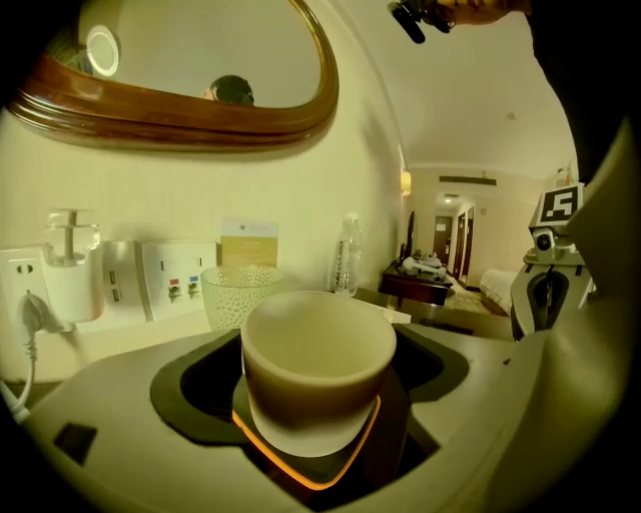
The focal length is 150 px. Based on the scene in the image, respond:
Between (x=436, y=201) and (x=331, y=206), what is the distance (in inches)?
158.06

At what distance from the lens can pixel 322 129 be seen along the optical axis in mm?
284

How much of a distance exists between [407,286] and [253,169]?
1.13 m

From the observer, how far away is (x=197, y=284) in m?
0.16

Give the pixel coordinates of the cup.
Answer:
(318,366)

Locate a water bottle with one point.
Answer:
(347,254)

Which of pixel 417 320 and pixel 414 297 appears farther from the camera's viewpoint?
pixel 414 297

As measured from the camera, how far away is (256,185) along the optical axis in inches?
8.36

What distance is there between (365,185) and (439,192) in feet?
12.31

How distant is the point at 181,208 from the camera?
0.14 metres

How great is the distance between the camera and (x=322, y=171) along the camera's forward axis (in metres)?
0.34

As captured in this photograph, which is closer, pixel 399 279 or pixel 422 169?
pixel 399 279

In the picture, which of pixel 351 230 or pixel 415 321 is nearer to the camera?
pixel 415 321

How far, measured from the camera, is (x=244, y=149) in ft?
0.59

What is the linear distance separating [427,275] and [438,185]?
10.928 feet

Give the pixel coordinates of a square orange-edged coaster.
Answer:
(263, 447)

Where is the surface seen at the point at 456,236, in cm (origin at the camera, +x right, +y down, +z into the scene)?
(366.9, -46.7, 312.4)

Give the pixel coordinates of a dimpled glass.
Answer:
(240, 292)

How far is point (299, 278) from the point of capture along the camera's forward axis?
320 mm

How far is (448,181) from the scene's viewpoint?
2695 mm

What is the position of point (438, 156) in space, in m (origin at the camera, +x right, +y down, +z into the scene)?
(2.570, -2.067, 2.343)
